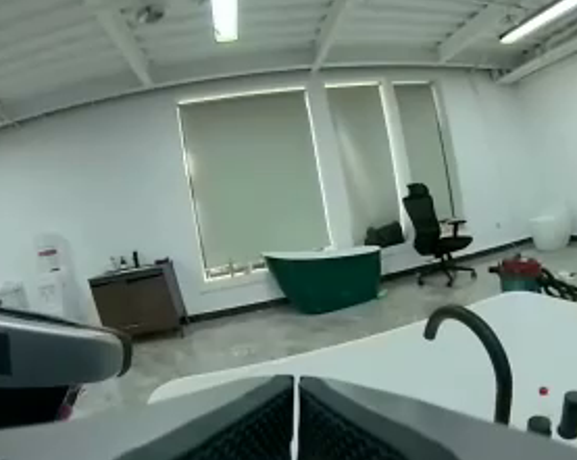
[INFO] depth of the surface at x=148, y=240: 3.44m.
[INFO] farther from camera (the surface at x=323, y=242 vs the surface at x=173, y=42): The surface at x=323, y=242.
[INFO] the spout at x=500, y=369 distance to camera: 0.39m.
